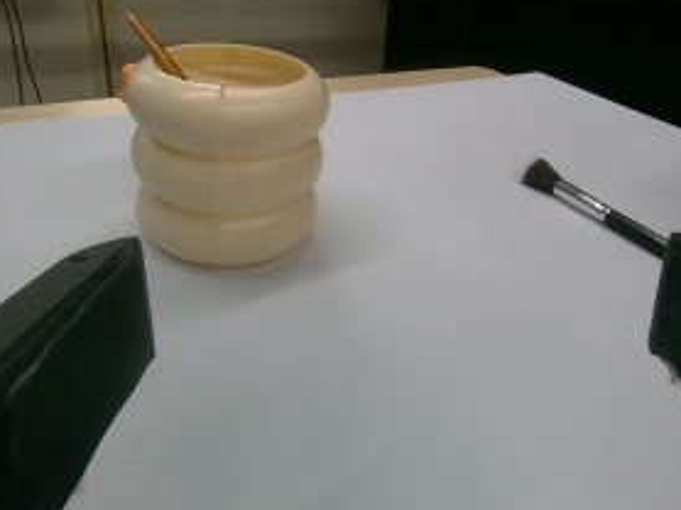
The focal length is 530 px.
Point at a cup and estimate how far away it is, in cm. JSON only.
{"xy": [229, 153], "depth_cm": 24.7}
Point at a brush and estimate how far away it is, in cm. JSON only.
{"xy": [594, 207], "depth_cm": 38.6}
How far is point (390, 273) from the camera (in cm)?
30.2
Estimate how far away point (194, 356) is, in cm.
23.4
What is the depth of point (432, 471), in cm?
19.9
